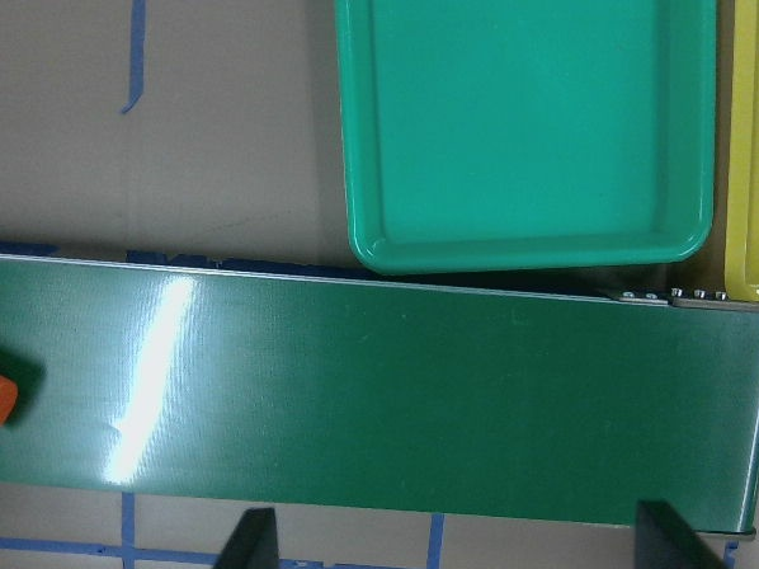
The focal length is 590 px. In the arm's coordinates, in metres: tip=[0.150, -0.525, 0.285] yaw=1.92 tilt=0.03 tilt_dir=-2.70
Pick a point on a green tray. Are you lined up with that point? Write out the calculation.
Green tray: at (526, 133)
Spot straight below the gripper: (429, 366)
Gap right in the image ≈ 0.073 m
Gap up in the image ≈ 0.156 m
Image right, in the arm's axes = (cos(yaw), sin(yaw)) = (cos(1.92), sin(1.92)) = (-0.342, 0.940)
Image up, in the arm's axes = (-sin(yaw), cos(yaw)) = (-0.940, -0.342)
Move = gap right × image right + gap up × image up = 0.073 × (-0.342, 0.940) + 0.156 × (-0.940, -0.342) = (-0.172, 0.015) m
Goal = tip + move = (0.150, -0.525) + (-0.172, 0.015) = (-0.022, -0.510) m
Distance to move = √((-0.172)² + 0.015²) = 0.173 m
Lined up (within 0.02 m)? 0.173 ≥ 0.02, so no
